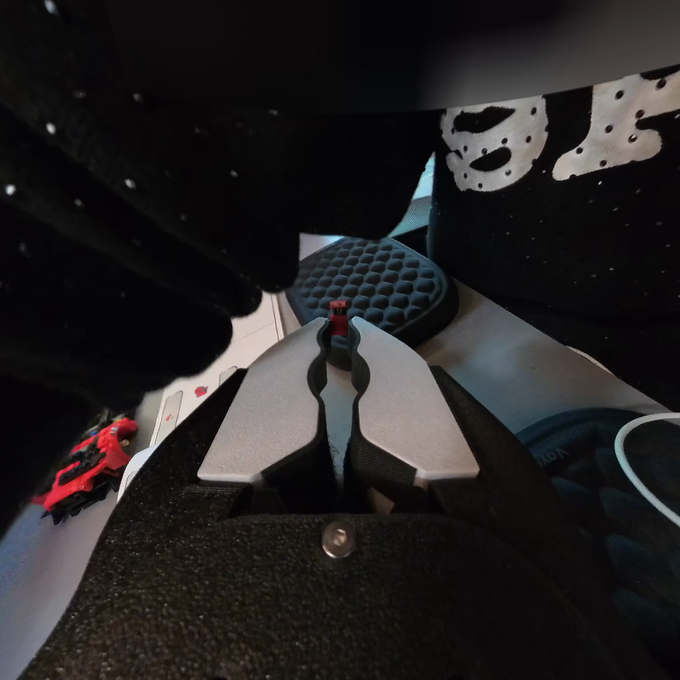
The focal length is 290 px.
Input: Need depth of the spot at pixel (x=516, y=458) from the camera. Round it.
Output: ~0.07 m
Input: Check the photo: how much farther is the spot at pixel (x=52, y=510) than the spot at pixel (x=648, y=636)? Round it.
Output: ~0.11 m
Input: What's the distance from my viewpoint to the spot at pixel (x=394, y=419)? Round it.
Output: ~0.08 m
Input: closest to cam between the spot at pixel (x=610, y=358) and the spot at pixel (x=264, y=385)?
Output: the spot at pixel (x=264, y=385)
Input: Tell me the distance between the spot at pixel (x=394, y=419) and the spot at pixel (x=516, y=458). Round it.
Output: ~0.03 m
